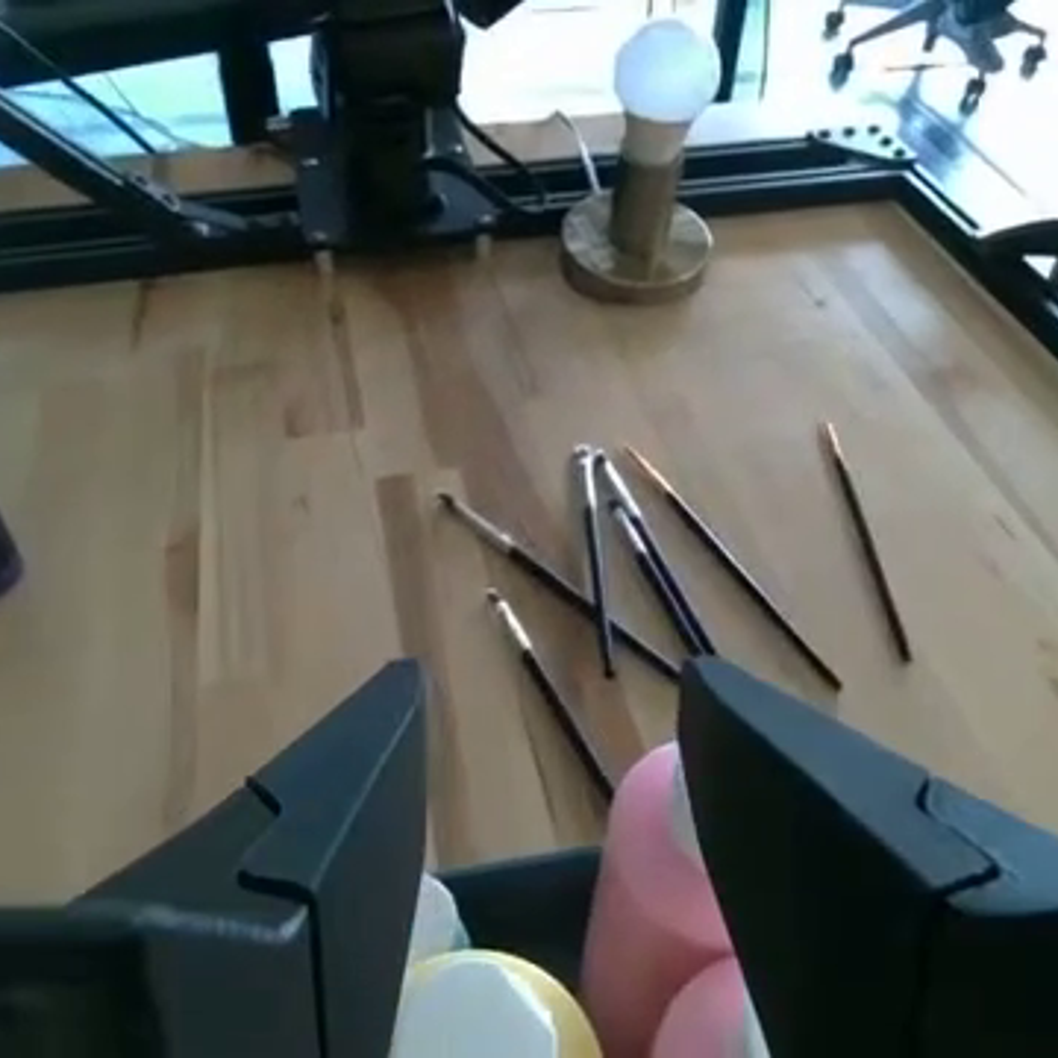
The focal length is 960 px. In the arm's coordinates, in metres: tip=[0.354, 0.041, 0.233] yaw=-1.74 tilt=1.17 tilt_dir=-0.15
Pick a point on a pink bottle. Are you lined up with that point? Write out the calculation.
Pink bottle: at (653, 930)
Where the gripper would land if lowered straight down: (565, 998)
Offset right in the image ≈ 0.020 m
Offset up in the image ≈ 0.020 m
Image right, in the arm's axes = (cos(yaw), sin(yaw)) = (cos(-1.74), sin(-1.74)) = (-0.168, -0.986)
Image up, in the arm's axes = (-sin(yaw), cos(yaw)) = (0.986, -0.168)
Move = offset right × image right + offset up × image up = 0.020 × (-0.168, -0.986) + 0.020 × (0.986, -0.168) = (0.016, -0.023) m
Target = tip + move = (0.354, 0.041) + (0.016, -0.023) = (0.370, 0.018) m
Length of the move = √(0.016² + (-0.023)²) = 0.028 m
Lined up (within 0.02 m)? 0.028 ≥ 0.02, so no
